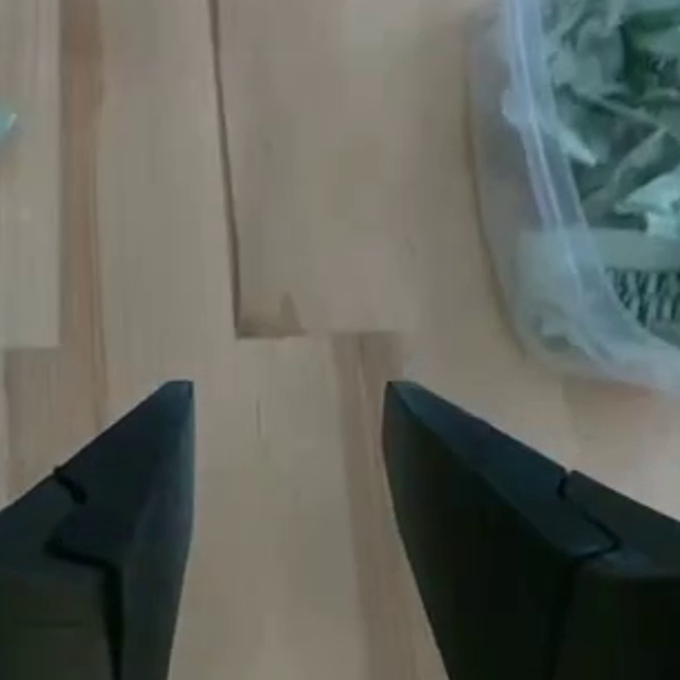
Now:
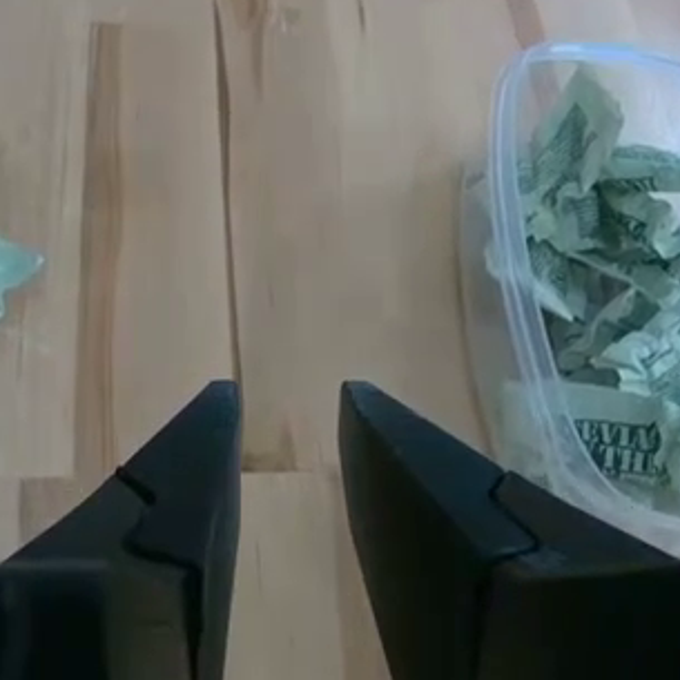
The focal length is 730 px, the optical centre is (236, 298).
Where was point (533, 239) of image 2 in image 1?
[554, 83]
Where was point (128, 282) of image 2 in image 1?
[111, 141]
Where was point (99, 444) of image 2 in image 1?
[86, 313]
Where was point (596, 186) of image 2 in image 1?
[621, 23]
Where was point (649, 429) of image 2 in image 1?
[679, 273]
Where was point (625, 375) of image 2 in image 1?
[653, 219]
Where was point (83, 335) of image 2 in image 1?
[65, 198]
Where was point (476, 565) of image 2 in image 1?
on the gripper
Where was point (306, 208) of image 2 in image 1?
[304, 60]
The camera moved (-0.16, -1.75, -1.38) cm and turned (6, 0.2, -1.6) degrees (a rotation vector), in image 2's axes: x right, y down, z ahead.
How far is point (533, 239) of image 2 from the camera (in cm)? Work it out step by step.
In image 1: (554, 83)
Lens distortion: small
Corrected for the turn = (554, 83) rotated by (-6, -0.2, 1.6) degrees = (548, 173)
Parallax in y = 173 − 239 = -66 px
Pixels from centre = 173 − 298 = -125 px
Depth = (focal length × move down − pixels from centre × move ahead) / parallax = (730 × (-1.75) − (-125) × (-1.38)) / (-66) = (-1277.5 − 172.5) / (-66) = -1450 / (-66) = 22.0 cm
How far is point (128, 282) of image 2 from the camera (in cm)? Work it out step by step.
In image 1: (111, 141)
Lens distortion: small
Corrected for the turn = (111, 141) rotated by (-6, -0.2, 1.6) degrees = (114, 216)
Parallax in y = 216 − 282 = -66 px
Pixels from centre = 216 − 298 = -82 px
Depth = (focal length × move down − pixels from centre × move ahead) / parallax = (730 × (-1.75) − (-82) × (-1.38)) / (-66) = (-1277.5 − 113.16) / (-66) = -1390.66 / (-66) = 21.1 cm
